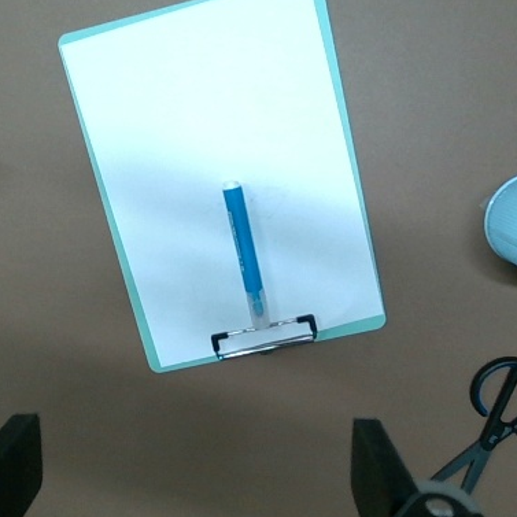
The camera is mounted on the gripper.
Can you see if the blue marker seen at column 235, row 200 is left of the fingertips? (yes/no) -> no
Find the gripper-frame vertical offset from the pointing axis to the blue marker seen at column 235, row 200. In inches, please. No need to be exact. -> 2 inches up
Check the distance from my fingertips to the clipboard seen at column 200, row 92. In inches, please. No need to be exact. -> 13 inches
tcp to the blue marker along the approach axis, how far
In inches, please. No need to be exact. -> 12 inches
